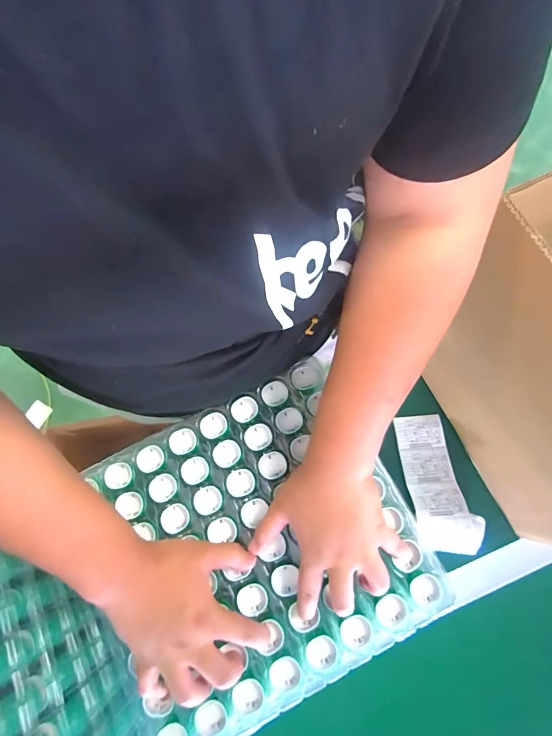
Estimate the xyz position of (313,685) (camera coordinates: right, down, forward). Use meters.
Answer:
(0.036, 0.301, 0.373)

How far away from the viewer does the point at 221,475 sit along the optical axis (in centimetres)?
43.7

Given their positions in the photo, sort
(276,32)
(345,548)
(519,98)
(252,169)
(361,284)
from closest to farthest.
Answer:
(276,32), (252,169), (519,98), (361,284), (345,548)

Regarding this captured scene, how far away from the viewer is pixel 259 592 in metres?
0.411

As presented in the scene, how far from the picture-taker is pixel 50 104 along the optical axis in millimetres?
135

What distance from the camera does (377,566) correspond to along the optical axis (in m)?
0.369

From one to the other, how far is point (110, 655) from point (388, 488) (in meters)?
0.352

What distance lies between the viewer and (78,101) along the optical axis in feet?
0.451

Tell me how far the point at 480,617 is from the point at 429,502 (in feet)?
0.693

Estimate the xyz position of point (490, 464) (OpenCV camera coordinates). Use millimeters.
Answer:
(301, 136, 551)

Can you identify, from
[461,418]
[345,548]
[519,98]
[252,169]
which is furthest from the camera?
[461,418]

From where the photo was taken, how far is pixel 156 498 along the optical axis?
44.1cm

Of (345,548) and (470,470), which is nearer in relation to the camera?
(345,548)

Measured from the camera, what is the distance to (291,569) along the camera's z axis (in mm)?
414

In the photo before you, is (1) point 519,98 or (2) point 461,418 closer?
(1) point 519,98

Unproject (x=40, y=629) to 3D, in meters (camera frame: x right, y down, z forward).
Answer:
(-0.223, 0.248, 0.373)

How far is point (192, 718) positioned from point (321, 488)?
252mm

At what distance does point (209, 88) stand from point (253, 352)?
0.228 meters

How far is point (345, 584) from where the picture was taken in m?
0.355

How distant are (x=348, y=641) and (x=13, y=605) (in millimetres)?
317

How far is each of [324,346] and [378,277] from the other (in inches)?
8.14

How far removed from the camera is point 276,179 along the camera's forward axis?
0.607 ft

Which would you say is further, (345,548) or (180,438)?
(180,438)
